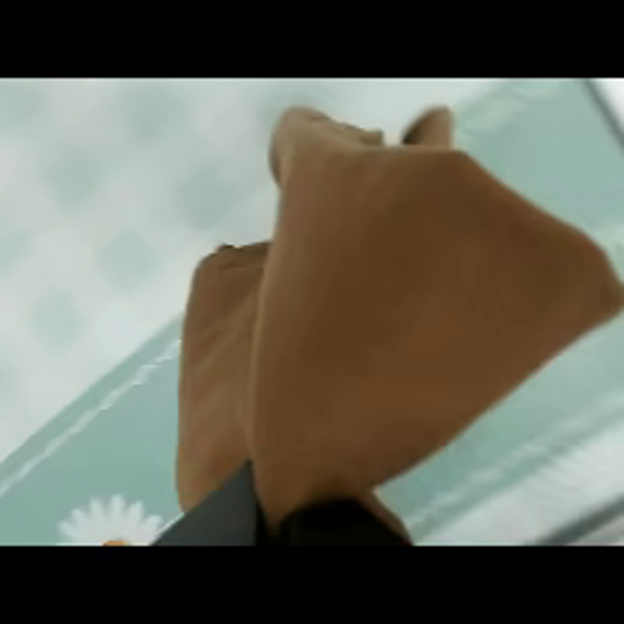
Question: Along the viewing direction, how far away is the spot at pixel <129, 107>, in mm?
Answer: 498 millimetres.

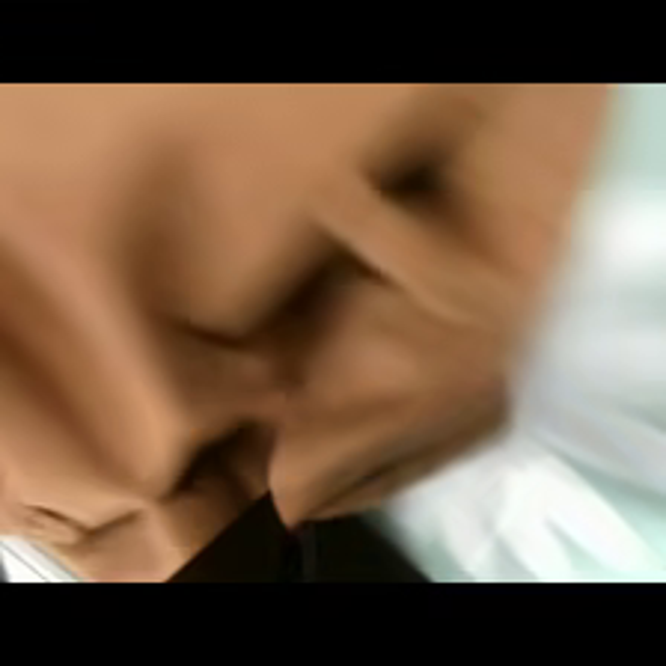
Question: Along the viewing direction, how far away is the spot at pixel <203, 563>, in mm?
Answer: 137 millimetres.

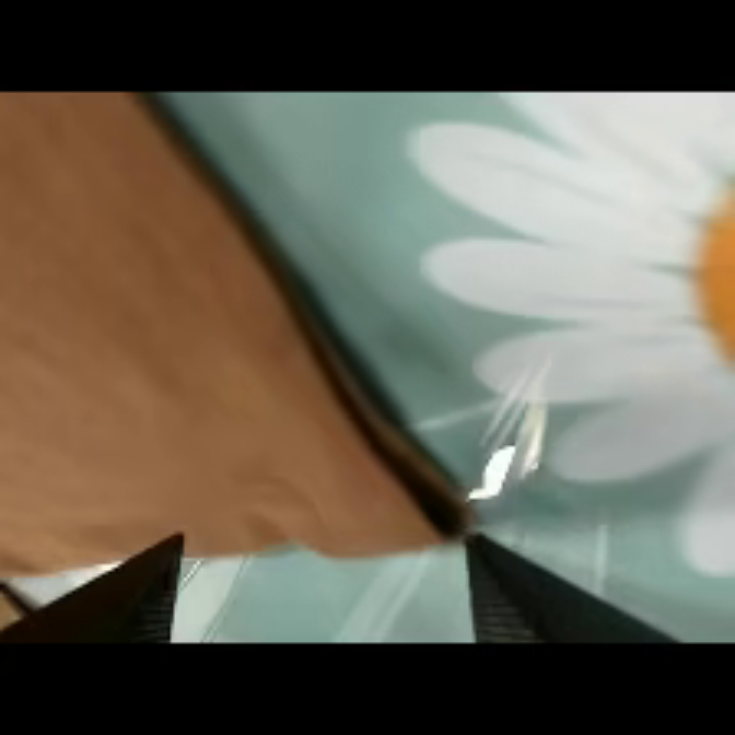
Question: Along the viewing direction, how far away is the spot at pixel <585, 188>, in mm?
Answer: 119 millimetres.

